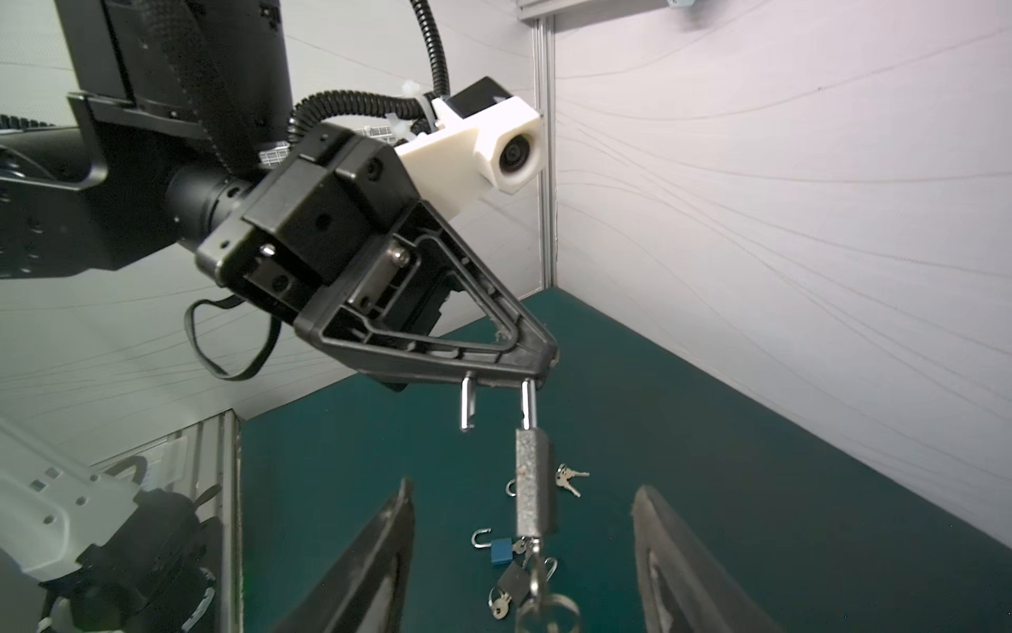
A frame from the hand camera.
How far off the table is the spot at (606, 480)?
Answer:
Its height is 0.0 cm.
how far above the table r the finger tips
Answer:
The tips are 35.6 cm up.
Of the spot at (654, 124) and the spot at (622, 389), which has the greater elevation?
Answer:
It's the spot at (654, 124).
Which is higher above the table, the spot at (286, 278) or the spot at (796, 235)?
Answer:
It's the spot at (286, 278).
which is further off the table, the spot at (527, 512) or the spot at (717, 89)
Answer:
The spot at (717, 89) is higher.
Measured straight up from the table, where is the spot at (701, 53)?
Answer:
It's 47.0 cm up.
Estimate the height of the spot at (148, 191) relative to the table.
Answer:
It's 41.6 cm up.
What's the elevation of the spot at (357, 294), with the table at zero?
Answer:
It's 38.9 cm up.
